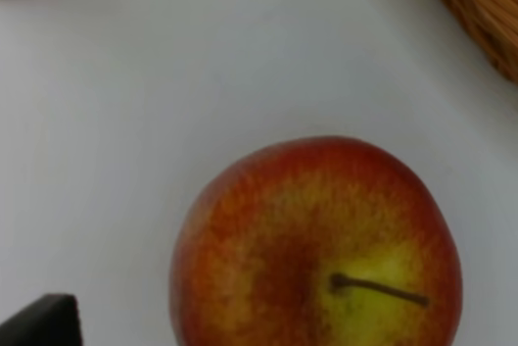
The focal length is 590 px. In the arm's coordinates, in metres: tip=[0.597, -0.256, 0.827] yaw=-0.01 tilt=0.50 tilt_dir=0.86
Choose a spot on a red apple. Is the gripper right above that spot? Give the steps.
Red apple: at (312, 276)
Spot straight below the gripper: (293, 304)
Error right in the picture ≈ 0.006 m
Error up in the picture ≈ 0.005 m
Picture right, in the arm's axes = (cos(yaw), sin(yaw)) = (cos(-0.01), sin(-0.01)) = (1.000, -0.010)
Picture up, in the arm's axes = (-sin(yaw), cos(yaw)) = (0.010, 1.000)
Move = error right × picture right + error up × picture up = 0.006 × (1.000, -0.010) + 0.005 × (0.010, 1.000) = (0.006, 0.005) m
Goal = tip + move = (0.597, -0.256) + (0.006, 0.005) = (0.603, -0.251) m
Length of the move = √(0.006² + 0.005²) = 0.008 m
Lined up (within 0.02 m)? 0.008 < 0.02, so yes
